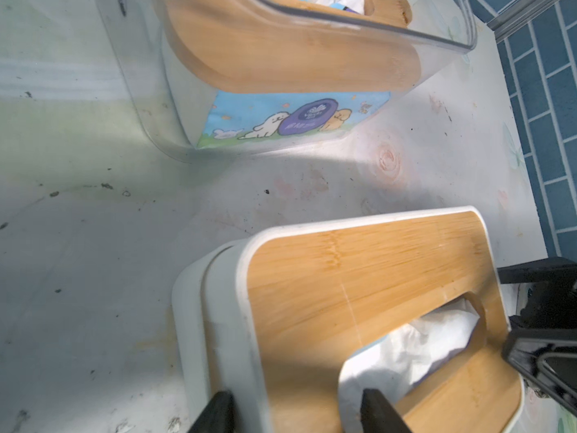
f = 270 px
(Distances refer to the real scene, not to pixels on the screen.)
**What is the direct line distance between pixel (215,116) and pixel (335,359)?**
Roughly 11.6 centimeters

**Camera distance of pixel (499,340)?**
Roughly 16.2 centimeters

**What depth does the camera see pixel (335,359) at?**
Roughly 9.3 centimeters

**Of pixel (292,340) and pixel (101,24), which sits deeper in the scene?**
Pixel (101,24)

